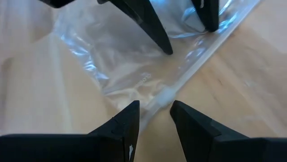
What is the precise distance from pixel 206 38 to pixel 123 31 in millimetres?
87

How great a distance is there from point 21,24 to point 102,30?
0.546 ft

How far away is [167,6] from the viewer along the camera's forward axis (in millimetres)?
158

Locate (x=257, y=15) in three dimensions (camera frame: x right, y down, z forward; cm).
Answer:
(9.8, -5.8, 12.5)

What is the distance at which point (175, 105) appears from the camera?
0.10m

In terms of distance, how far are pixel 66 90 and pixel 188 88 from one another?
4.75 inches

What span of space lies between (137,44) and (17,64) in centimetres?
17.0

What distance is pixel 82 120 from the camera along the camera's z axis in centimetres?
13.1

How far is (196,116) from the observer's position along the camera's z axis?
76mm

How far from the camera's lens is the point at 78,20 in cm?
19.4

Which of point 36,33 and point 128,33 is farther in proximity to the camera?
point 36,33

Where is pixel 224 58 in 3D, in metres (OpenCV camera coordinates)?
(0.065, -0.019, 0.118)

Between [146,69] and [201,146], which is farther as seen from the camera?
[146,69]

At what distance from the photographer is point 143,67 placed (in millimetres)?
134

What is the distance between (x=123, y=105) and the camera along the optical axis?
124mm

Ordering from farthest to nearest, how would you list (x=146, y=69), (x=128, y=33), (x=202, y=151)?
1. (x=128, y=33)
2. (x=146, y=69)
3. (x=202, y=151)

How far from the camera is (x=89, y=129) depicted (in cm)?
12.5

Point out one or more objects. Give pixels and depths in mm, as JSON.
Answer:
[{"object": "white slider", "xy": [164, 95], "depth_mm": 116}]
